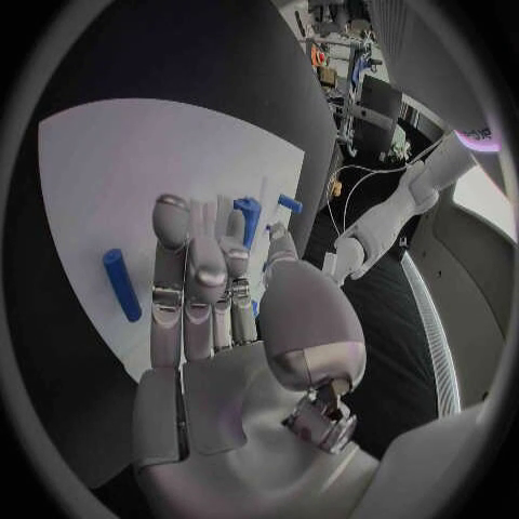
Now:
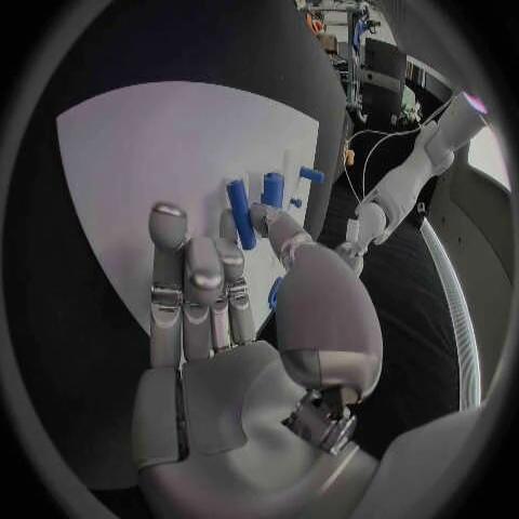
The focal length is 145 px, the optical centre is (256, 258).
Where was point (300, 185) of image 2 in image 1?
[278, 212]
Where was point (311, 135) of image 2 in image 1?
[296, 165]
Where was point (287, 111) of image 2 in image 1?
[270, 138]
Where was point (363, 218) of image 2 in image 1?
[341, 253]
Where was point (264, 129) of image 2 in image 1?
[243, 154]
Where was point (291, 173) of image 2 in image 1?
[269, 200]
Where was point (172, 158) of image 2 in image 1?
[141, 175]
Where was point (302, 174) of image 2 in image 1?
[280, 202]
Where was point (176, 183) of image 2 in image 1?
[143, 200]
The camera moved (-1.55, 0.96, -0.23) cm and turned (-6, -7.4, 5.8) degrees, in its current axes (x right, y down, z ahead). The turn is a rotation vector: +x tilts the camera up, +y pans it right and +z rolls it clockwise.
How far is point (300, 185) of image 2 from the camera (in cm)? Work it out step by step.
In image 1: (278, 212)
Lens distortion: too large to triangulate
Estimated depth ≈ 27.0 cm
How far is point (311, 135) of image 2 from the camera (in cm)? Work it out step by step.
In image 1: (296, 165)
Lens distortion: too large to triangulate
Estimated depth ≈ 24.9 cm
